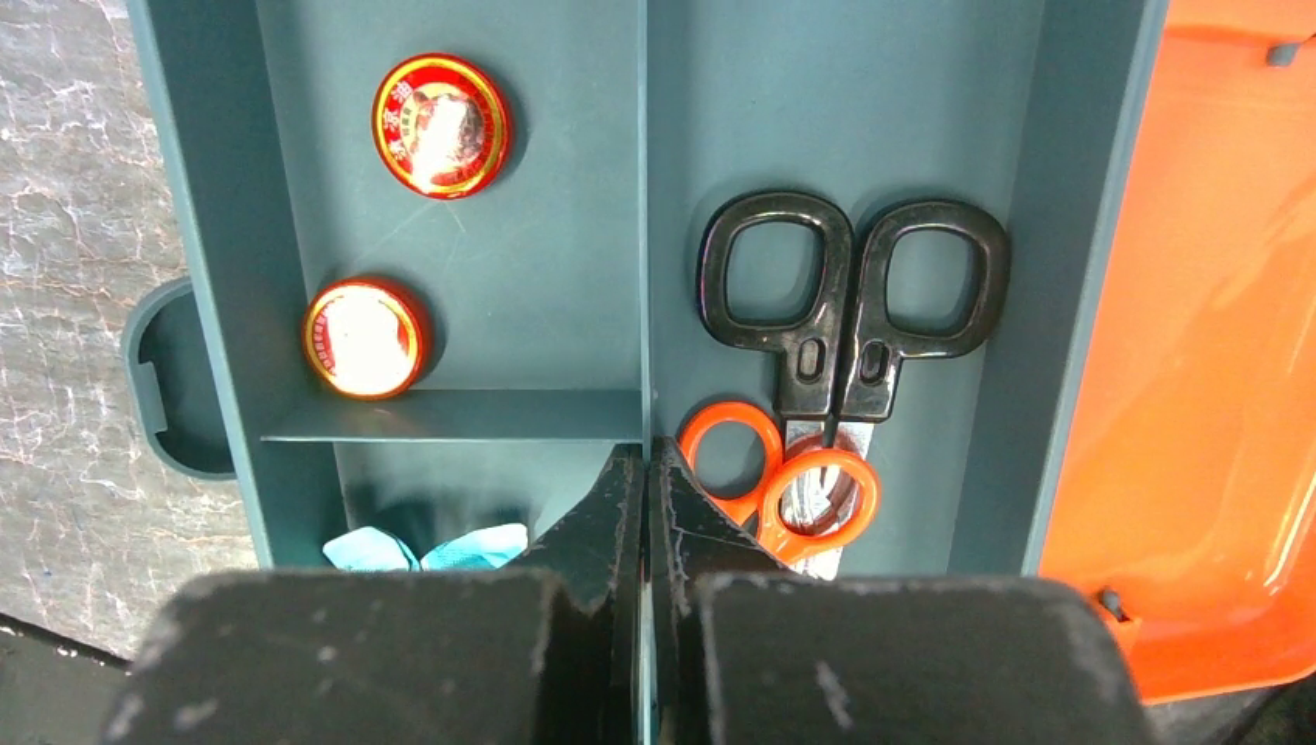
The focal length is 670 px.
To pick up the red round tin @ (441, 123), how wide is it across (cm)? The span of the red round tin @ (441, 123) from edge to edge is 2.5 centimeters.
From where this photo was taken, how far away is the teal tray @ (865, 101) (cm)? Along the camera's viewing axis, the teal tray @ (865, 101) is 13.1 centimeters out.
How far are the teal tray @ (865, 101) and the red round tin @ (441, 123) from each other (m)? The distance from the teal tray @ (865, 101) to the red round tin @ (441, 123) is 0.081 meters.
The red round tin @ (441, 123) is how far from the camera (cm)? The red round tin @ (441, 123) appears at a camera distance of 12.3 centimeters.
